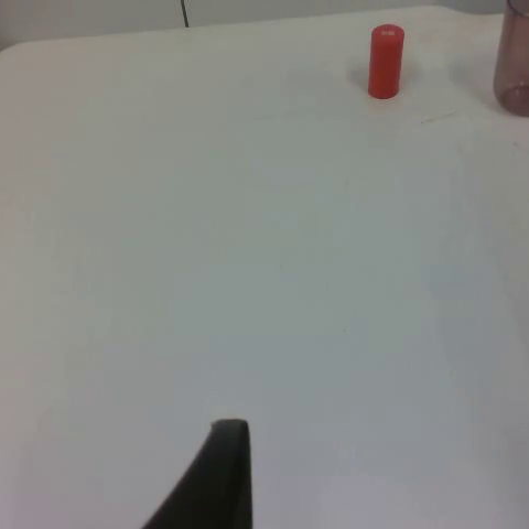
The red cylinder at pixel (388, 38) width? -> Around 2.7 cm, I'd say.
